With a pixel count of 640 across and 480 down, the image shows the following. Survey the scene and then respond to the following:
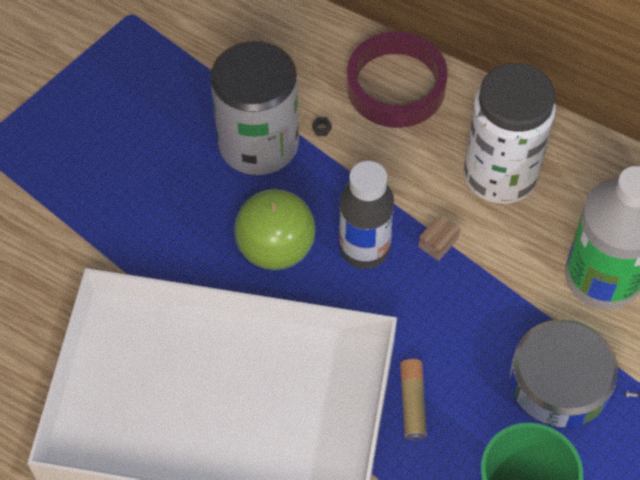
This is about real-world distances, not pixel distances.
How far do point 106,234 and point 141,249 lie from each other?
35 mm

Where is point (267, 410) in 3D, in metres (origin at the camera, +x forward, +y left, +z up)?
(1.148, 0.043, -0.141)

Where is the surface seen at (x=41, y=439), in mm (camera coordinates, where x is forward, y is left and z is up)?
(1109, 222, -159)

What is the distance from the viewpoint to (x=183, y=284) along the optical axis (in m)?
1.166

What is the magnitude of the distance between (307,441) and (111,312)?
20.6 centimetres

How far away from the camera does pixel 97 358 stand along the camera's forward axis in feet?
3.843

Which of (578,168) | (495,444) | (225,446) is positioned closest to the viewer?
(495,444)

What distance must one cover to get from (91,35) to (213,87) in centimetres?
21.9

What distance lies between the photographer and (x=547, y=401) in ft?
3.664

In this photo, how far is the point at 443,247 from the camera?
1.206 metres

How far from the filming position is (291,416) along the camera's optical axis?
3.758 ft

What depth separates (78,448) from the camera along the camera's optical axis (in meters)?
1.132

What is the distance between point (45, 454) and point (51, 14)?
0.457m

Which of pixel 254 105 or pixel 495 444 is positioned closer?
pixel 495 444

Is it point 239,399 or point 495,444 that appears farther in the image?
point 239,399

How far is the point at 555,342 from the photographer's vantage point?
1.142 m

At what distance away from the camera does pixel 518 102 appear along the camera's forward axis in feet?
3.759
